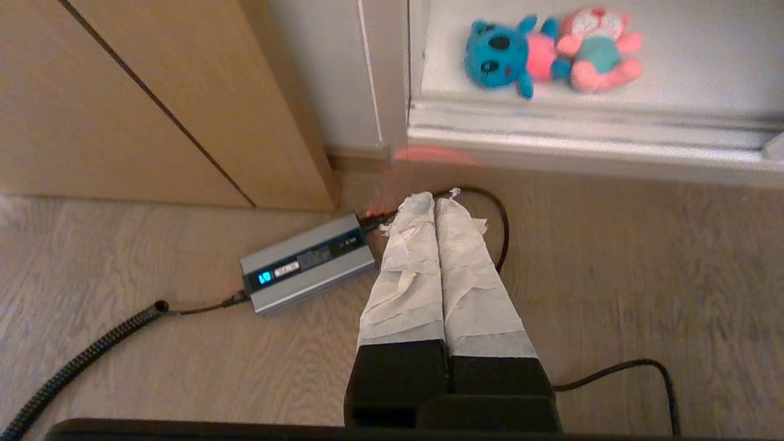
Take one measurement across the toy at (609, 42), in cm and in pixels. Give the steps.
True size ≈ 11.5 cm
Edges: (574, 58), (635, 32)
Size in pixels = √((635 - 574)² + (58 - 32)²) = 66 px
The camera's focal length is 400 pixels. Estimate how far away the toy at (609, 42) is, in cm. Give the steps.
Distance from the camera = focal length × true size / size in pixels = 400 × 11.5 / 66 = 69.7 cm
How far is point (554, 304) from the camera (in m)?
0.663
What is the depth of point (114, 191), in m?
0.722
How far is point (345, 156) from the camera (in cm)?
74.8
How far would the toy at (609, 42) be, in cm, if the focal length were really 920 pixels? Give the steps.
Distance from the camera = focal length × true size / size in pixels = 920 × 11.5 / 66 = 160.3 cm
